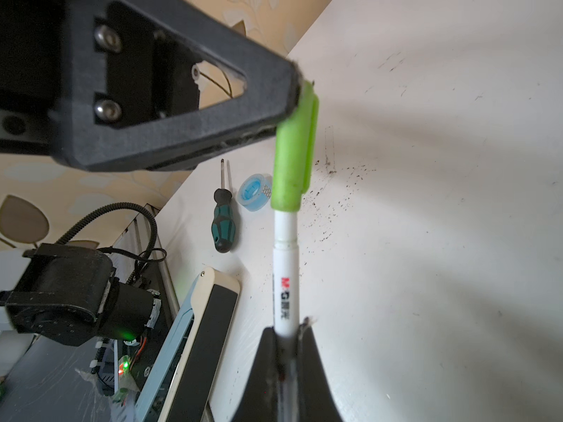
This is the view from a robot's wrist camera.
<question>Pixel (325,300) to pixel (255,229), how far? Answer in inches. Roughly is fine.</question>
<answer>About 5 in.</answer>
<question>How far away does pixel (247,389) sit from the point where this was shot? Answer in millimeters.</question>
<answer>About 64 mm.</answer>
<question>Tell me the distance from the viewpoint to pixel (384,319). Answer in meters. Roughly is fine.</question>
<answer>About 0.19 m.</answer>
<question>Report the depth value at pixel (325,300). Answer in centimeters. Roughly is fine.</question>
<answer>About 22 cm.</answer>
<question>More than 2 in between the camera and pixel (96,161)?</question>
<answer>Yes.</answer>
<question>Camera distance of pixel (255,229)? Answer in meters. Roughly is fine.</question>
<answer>About 0.32 m.</answer>
